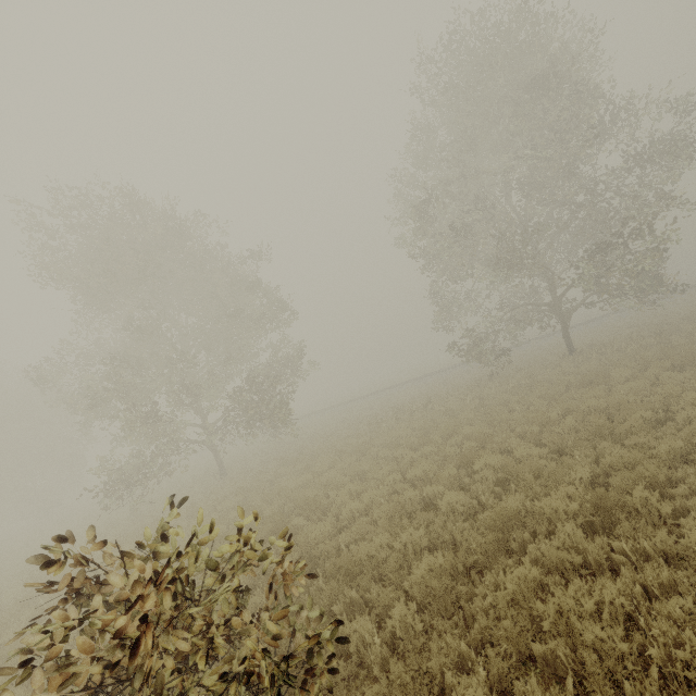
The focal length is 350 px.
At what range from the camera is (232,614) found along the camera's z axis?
4.20m

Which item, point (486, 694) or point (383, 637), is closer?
point (486, 694)

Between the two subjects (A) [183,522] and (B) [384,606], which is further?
(A) [183,522]

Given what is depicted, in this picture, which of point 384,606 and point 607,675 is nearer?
point 607,675

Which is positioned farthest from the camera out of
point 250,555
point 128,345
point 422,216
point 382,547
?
point 128,345

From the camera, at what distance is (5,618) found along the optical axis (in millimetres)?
9531

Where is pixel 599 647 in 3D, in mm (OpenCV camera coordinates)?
(2567, 3055, 3549)

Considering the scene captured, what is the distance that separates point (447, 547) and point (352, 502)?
2.93 m

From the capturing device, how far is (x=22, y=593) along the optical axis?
1169 centimetres

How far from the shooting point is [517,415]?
40.6 feet

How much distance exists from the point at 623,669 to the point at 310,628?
3274 millimetres

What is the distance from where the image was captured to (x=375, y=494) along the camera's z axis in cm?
939

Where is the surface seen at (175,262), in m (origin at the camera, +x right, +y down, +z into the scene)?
(-10.09, -5.00, 20.38)

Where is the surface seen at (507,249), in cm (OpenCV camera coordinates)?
(798, -493, 1742)

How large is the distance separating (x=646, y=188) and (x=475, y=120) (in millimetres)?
8681

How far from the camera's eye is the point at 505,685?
12.3ft

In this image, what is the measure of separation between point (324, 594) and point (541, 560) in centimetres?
345

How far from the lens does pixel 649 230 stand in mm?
15125

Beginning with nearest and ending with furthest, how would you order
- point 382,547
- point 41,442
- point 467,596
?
point 467,596, point 382,547, point 41,442

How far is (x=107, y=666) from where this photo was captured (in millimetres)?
2715

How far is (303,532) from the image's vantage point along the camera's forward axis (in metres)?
9.05
